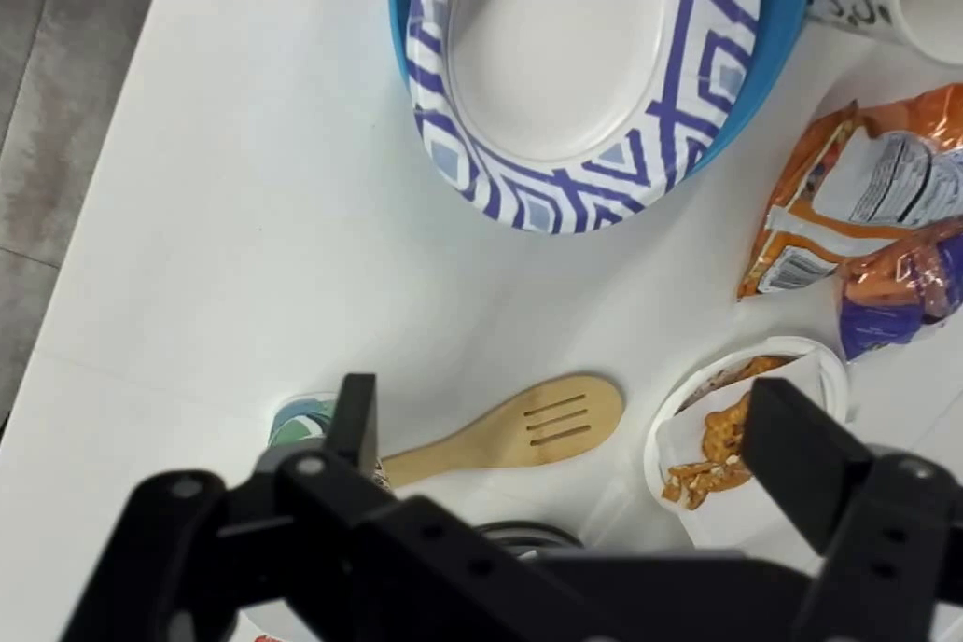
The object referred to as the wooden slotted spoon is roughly 6.2 inches long.
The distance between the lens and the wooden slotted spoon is 17.2 inches.
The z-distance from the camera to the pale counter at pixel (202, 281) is 13.8 inches.
